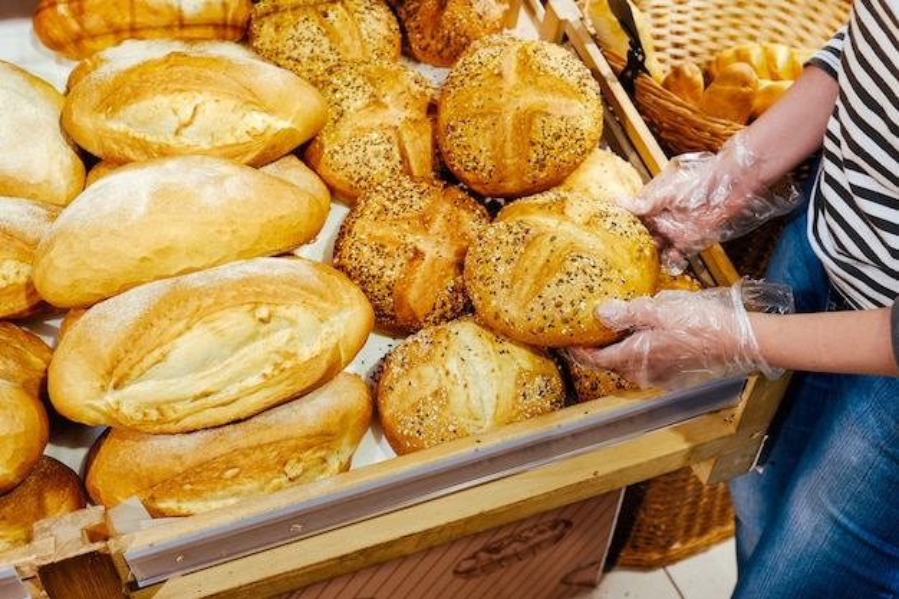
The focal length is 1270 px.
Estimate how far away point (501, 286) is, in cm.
108.4
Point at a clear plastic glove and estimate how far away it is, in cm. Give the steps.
Pixel: (687, 336)
Edge pixels: (569, 356), (790, 310)
Size in pixels = sqrt((790 - 569)^2 + (356 - 310)^2) = 226 px
Real size ≈ 19.0 cm
Depth = focal length * real size / size in pixels = 1270 * 19.0 / 226 = 106.8 cm
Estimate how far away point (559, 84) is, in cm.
119.2
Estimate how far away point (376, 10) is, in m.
1.346
